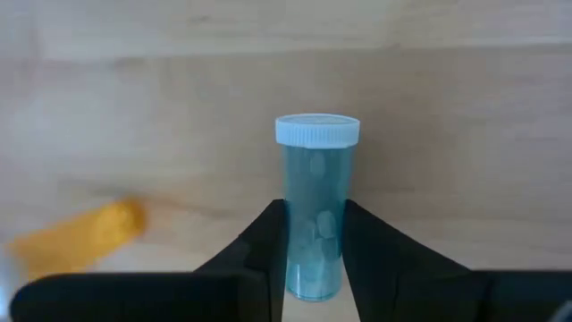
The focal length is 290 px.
At what distance from the camera does the blue bottle at (312, 215) appear in inches? Just the number.

3.7

At what distance from the camera does the spot at (557, 250) appear in inches? Just the number.

3.6

At what distance from the camera does the orange bottle at (77, 237) appear in inches? Just the number.

4.7

At what distance from the camera does the spot at (102, 22) appear in inches? Just the number.

5.4

At what distance from the camera does the spot at (18, 155) appear in inches? Just the number.

7.2

At what distance from the camera does the spot at (249, 284) appear in inches? Just the number.

1.8

What's the range from the camera to the spot at (304, 200) in inches? Just the number.

3.7

